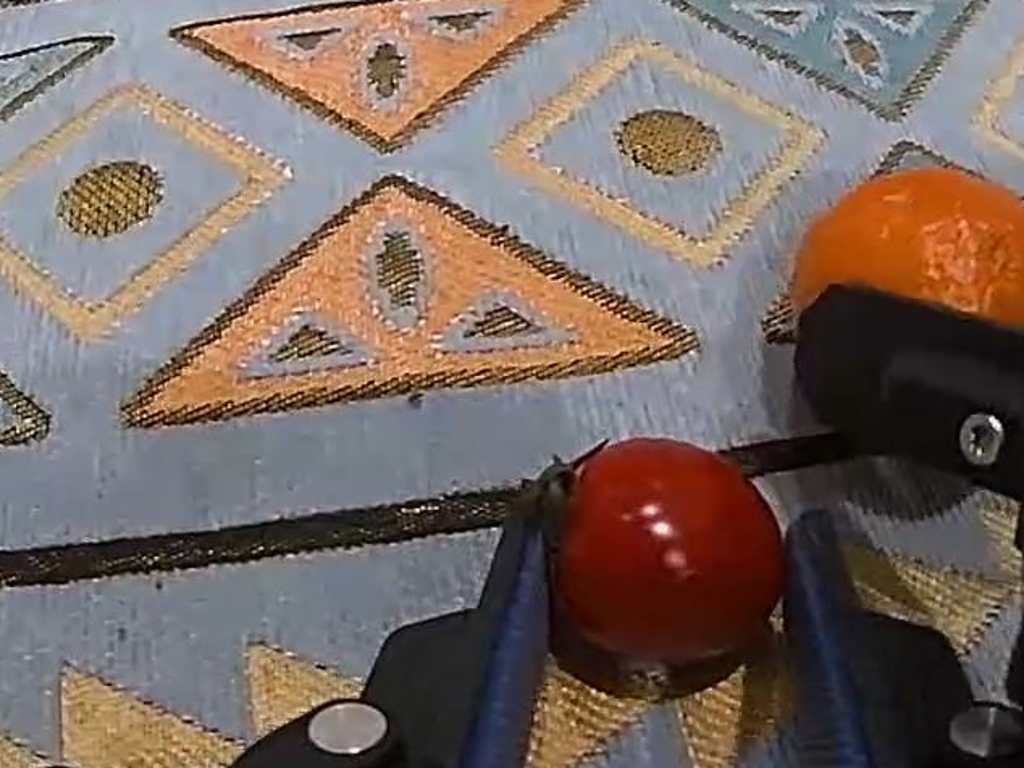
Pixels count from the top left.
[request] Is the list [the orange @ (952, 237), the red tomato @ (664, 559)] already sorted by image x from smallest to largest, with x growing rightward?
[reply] No
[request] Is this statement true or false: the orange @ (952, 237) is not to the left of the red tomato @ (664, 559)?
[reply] True
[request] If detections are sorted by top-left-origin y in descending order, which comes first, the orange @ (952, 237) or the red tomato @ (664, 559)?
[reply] The red tomato
